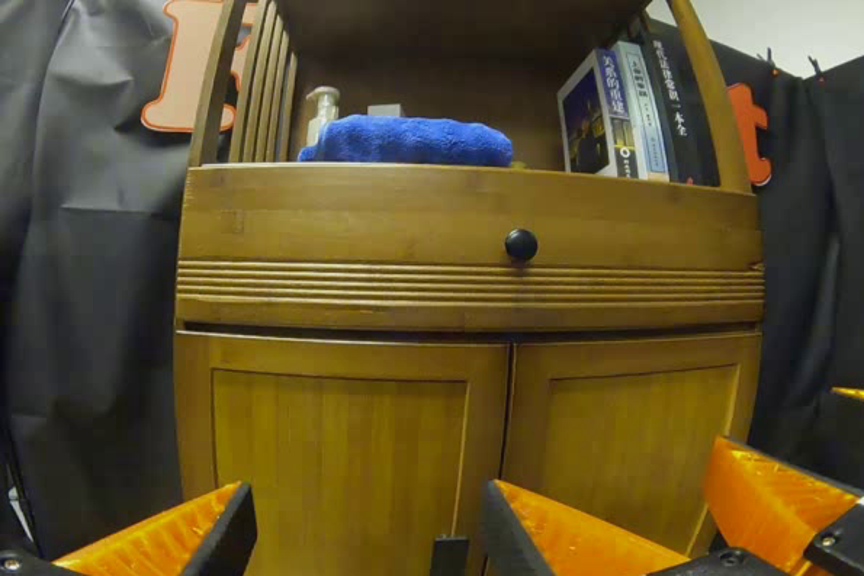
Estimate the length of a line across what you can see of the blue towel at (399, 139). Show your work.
Physical size ≈ 16.7 cm
Opposite edges: (320, 138), (510, 142)
Size in the image = √((510 − 320)² + (142 − 138)²) = 190 px
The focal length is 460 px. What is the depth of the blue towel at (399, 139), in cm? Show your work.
Depth = focal length × physical size / size in the image = 460 × 16.7 / 190 = 40.4 cm
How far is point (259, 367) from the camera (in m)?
0.339
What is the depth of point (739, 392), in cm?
32.5
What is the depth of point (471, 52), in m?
0.718
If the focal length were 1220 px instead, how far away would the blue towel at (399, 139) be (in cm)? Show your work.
Depth = focal length × physical size / size in the image = 1220 × 16.7 / 190 = 107.2 cm
